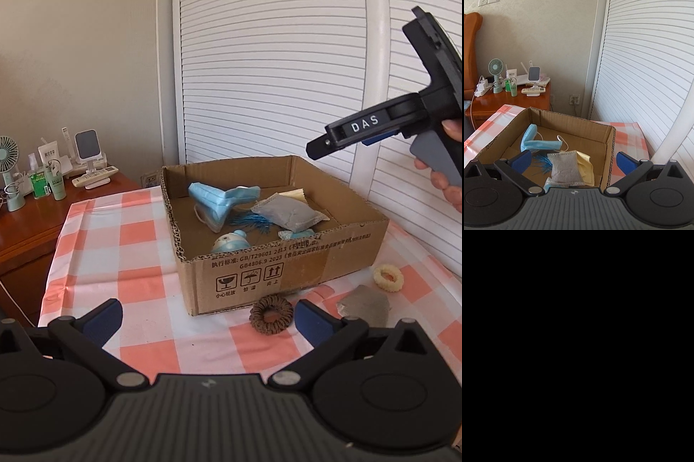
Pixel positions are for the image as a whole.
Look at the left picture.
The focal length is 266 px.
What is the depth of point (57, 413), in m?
0.040
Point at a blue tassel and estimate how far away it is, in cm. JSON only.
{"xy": [254, 222], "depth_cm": 36.2}
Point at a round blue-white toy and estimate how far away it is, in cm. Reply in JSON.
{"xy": [231, 242], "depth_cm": 26.6}
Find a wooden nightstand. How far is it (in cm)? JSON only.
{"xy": [34, 220], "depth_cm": 53.7}
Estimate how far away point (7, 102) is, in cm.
57.8
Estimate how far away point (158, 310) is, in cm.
27.1
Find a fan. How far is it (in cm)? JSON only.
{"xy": [4, 156], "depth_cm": 52.6}
